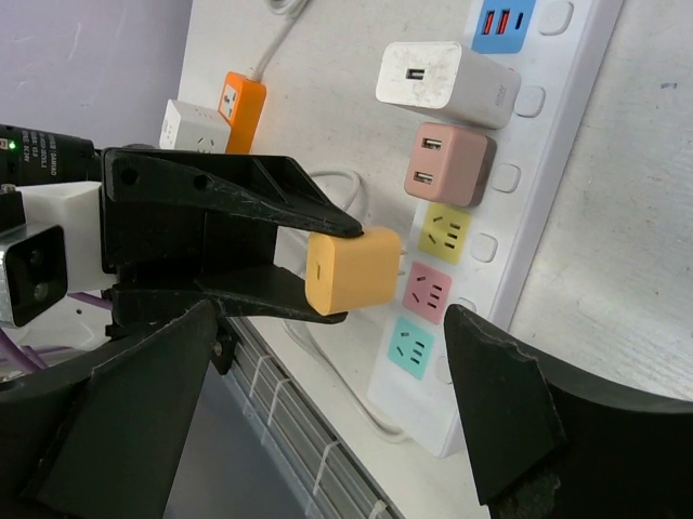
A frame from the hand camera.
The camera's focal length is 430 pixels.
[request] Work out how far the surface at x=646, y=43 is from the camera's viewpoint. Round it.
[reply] 0.21 m
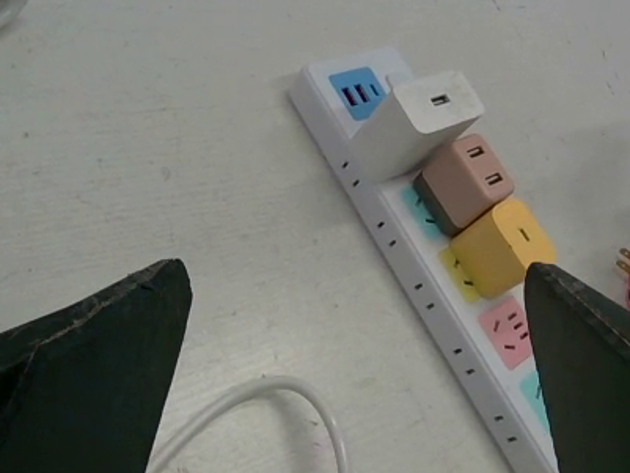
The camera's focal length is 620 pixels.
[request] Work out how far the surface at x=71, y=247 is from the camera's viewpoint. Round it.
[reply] 0.30 m
